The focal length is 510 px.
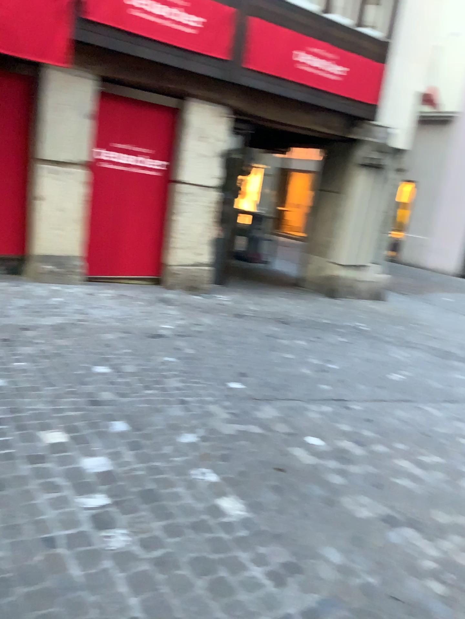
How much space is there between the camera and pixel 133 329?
4543mm

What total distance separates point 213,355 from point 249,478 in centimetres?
189

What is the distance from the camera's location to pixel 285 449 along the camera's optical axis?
291cm

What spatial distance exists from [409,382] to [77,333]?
2987 mm

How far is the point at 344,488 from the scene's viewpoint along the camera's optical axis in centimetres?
260

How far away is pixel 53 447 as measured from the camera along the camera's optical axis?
7.97ft

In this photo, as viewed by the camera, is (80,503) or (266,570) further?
(80,503)

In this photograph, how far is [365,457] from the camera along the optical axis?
3021 mm

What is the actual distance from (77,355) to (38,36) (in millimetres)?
2628

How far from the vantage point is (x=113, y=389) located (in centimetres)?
324

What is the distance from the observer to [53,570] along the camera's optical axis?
5.52ft

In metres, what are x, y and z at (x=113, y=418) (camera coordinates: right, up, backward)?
(-0.65, -0.64, -2.85)

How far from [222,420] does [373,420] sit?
3.85ft

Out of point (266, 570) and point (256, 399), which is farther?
point (256, 399)

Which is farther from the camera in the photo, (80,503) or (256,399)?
(256,399)

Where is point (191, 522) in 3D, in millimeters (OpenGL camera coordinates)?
(-163, -892, -2084)

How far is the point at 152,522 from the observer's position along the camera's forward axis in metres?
2.03

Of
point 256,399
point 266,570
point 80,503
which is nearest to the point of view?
point 266,570

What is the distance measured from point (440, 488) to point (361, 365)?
2.16 meters

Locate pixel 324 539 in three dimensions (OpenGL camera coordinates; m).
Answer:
(0.39, -0.99, -2.15)

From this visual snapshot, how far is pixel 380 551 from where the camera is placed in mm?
2143

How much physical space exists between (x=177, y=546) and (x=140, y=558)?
16cm

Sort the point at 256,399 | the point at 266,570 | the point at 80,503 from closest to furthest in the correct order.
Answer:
the point at 266,570 → the point at 80,503 → the point at 256,399
